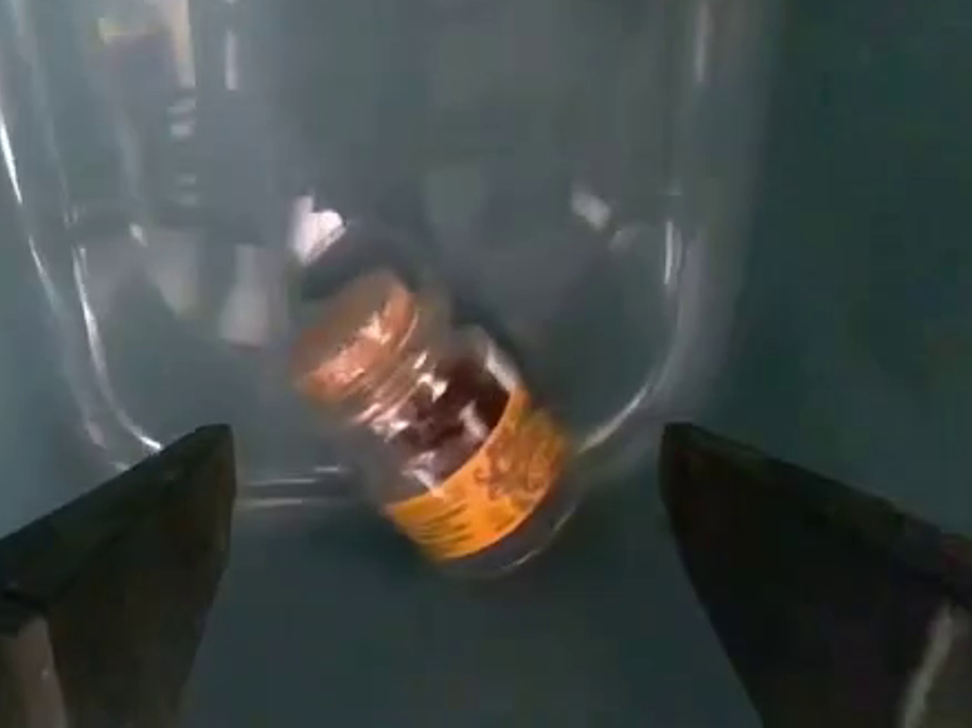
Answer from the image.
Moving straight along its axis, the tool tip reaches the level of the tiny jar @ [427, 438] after forty-two millimetres.
